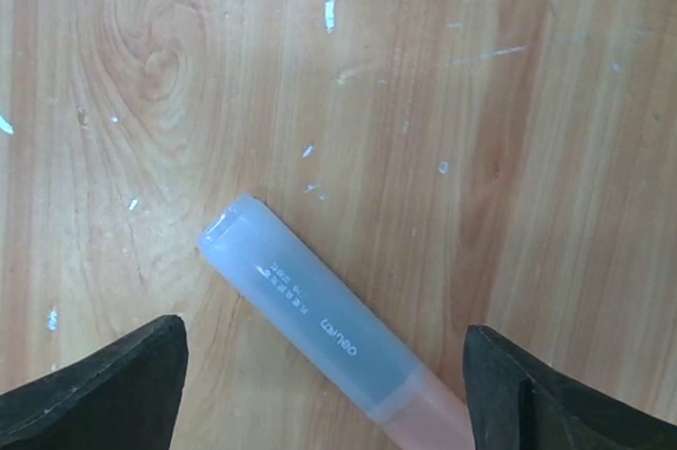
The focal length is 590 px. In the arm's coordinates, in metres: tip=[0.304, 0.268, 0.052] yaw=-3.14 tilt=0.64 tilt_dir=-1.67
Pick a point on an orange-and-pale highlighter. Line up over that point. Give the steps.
Orange-and-pale highlighter: at (250, 246)
Where the gripper would land: (319, 308)
Gap right in the image ≈ -0.019 m
Gap up in the image ≈ 0.018 m
Image right, in the arm's axes = (cos(yaw), sin(yaw)) = (cos(-3.14), sin(-3.14)) = (-1.000, -0.002)
Image up, in the arm's axes = (-sin(yaw), cos(yaw)) = (0.002, -1.000)
Move = gap right × image right + gap up × image up = -0.019 × (-1.000, -0.002) + 0.018 × (0.002, -1.000) = (0.019, -0.018) m
Goal = tip + move = (0.304, 0.268) + (0.019, -0.018) = (0.323, 0.250) m
Length of the move = √(0.019² + (-0.018)²) = 0.026 m
Lined up already (within 0.02 m)? 0.026 ≥ 0.02, so no
